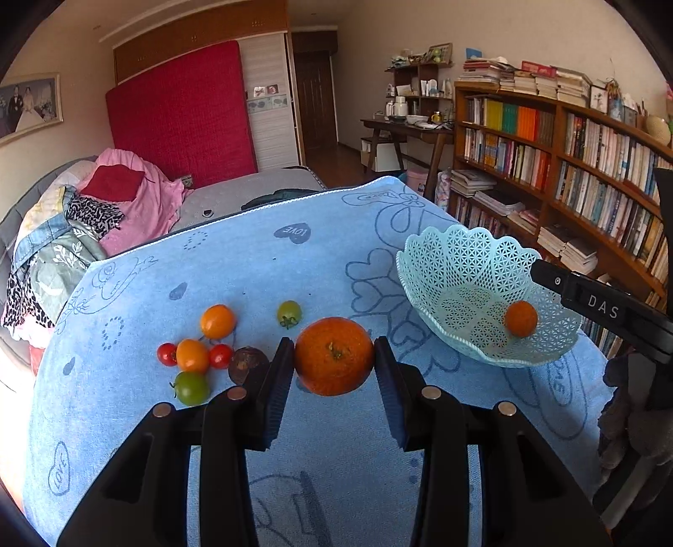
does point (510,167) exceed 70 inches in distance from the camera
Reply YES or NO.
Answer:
NO
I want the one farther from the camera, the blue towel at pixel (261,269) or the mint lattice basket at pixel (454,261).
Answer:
the blue towel
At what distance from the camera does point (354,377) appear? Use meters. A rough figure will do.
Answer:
~0.11 meters
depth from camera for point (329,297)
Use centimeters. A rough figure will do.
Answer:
~31 centimeters
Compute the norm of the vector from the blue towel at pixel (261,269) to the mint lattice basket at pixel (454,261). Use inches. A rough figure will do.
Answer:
~11 inches
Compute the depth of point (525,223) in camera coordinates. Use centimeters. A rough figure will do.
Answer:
~115 centimeters
